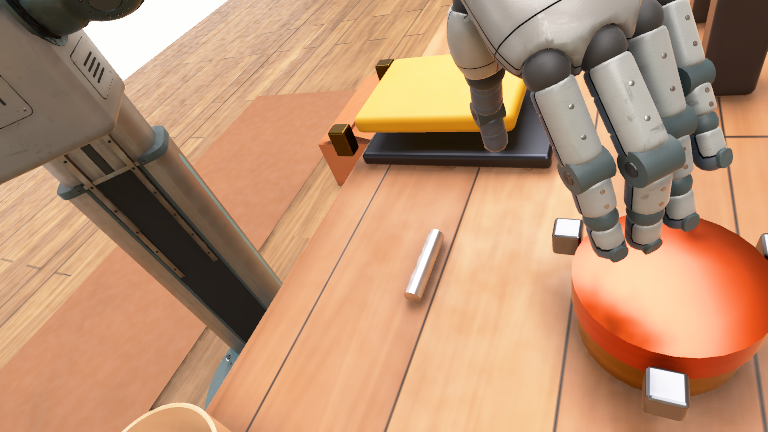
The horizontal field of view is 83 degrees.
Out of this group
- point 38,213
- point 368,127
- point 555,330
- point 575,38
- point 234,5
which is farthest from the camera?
point 234,5

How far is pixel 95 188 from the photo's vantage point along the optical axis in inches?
30.45

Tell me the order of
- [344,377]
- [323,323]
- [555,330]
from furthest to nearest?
[323,323], [344,377], [555,330]

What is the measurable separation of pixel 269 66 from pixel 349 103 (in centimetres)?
146.0

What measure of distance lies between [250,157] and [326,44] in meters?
1.212

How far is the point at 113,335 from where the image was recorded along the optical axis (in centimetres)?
160.1

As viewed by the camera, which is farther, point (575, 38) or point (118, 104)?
point (118, 104)

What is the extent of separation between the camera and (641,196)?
0.171m

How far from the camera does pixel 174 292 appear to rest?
976 mm

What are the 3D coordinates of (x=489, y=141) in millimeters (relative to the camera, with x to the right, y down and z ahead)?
(67, -47, 275)

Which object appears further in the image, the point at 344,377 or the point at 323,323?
the point at 323,323

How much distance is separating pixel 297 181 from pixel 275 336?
1.586 meters

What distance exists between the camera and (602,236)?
0.184 meters

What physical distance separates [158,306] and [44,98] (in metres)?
1.307

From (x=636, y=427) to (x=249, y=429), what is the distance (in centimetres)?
27.6

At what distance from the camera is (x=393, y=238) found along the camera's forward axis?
44.4 cm

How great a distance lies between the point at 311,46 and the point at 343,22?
34.4 centimetres

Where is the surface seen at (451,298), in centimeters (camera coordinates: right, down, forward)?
(5.8, 7.1, 37.5)

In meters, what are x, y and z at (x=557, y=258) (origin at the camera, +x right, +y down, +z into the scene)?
(0.148, 0.036, 0.371)

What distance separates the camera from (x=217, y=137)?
2497 millimetres

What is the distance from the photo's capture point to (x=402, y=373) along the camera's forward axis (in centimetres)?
34.1

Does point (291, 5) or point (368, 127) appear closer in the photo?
point (368, 127)

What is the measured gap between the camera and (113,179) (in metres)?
0.779
